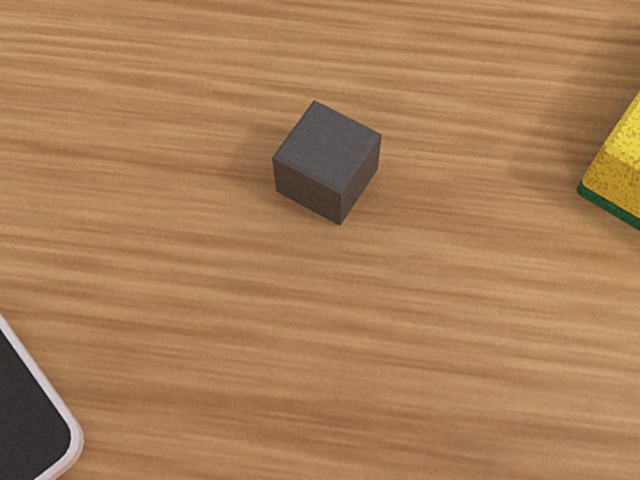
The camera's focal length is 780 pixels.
the block @ (x=326, y=162) depth from viewpoint: 26.3 cm
closer one (the point at (x=27, y=384), the point at (x=415, y=58)): the point at (x=27, y=384)
less depth (the point at (x=48, y=471) vs the point at (x=570, y=237)): the point at (x=48, y=471)
the point at (x=19, y=352) distance to camera: 25.7 cm
the point at (x=165, y=240) depth from viewpoint: 28.2 cm
